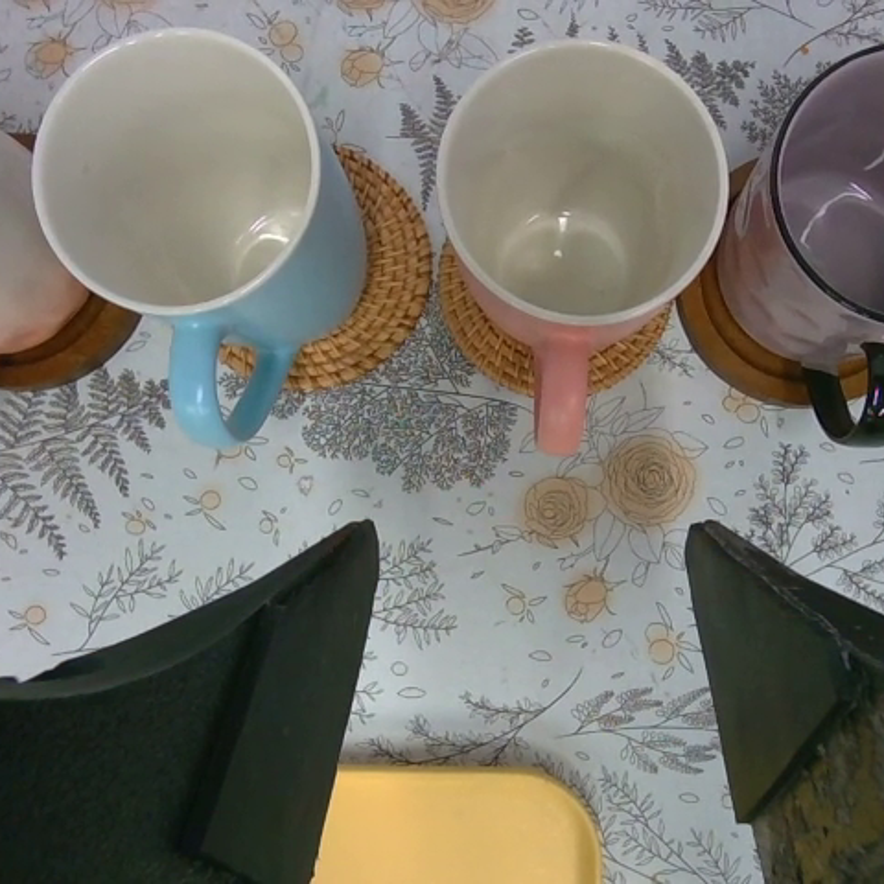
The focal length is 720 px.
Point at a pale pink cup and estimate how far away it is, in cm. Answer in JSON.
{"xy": [584, 170], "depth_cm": 26.7}
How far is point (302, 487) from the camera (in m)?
0.30
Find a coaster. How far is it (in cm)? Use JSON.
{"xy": [383, 321], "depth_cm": 30.3}
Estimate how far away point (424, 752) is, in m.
0.30
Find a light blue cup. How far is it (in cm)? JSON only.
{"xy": [194, 201], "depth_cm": 26.6}
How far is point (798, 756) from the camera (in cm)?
8.8
